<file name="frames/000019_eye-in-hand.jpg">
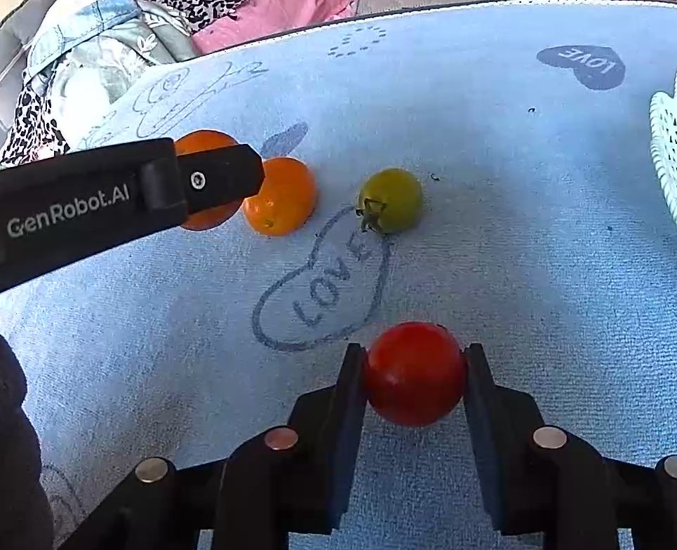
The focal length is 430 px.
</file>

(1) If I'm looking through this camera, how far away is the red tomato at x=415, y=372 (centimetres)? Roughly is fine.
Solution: 11 cm
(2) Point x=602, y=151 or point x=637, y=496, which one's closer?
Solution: Point x=637, y=496
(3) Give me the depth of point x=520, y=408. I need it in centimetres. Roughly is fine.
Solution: 8 cm
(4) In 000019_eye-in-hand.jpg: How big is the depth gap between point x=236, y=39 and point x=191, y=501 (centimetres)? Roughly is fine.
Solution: 95 cm
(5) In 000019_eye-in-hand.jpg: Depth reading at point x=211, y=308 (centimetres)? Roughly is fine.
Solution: 20 cm
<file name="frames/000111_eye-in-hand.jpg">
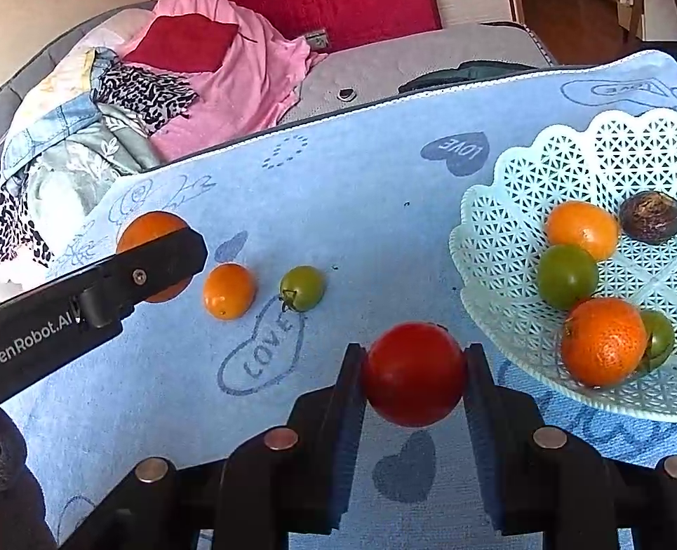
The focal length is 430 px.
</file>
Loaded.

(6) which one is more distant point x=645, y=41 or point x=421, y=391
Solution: Point x=645, y=41
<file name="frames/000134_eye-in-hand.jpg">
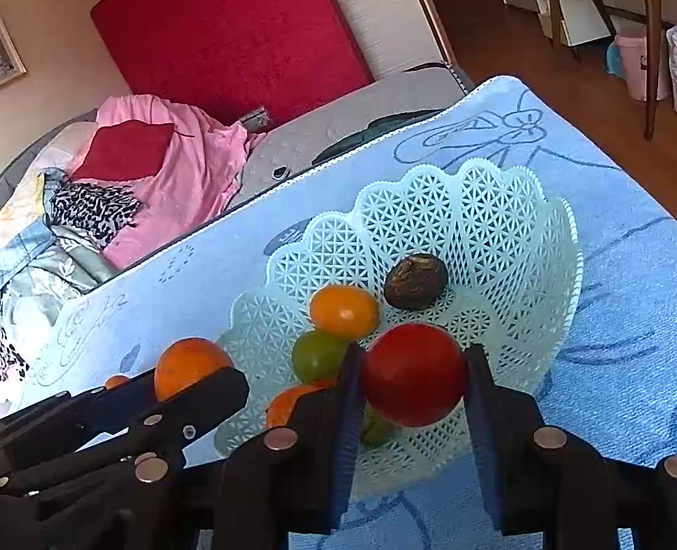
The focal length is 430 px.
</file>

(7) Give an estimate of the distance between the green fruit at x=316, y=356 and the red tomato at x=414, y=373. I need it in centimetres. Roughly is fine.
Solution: 14 cm
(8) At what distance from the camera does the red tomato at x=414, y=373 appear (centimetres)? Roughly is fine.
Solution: 11 cm
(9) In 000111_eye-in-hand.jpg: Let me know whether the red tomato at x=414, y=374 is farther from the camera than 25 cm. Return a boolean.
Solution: False
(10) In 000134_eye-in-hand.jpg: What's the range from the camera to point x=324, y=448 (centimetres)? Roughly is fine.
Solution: 8 cm
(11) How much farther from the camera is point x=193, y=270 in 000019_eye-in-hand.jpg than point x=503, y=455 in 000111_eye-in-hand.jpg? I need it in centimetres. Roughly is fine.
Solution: 15 cm
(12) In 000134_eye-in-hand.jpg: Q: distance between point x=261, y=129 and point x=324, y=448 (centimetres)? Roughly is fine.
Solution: 305 cm
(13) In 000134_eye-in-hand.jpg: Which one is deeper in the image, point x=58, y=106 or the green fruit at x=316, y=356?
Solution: Point x=58, y=106
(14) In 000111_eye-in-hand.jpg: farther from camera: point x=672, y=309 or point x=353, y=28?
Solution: Point x=353, y=28
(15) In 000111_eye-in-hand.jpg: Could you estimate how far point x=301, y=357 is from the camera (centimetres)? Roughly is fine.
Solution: 26 cm
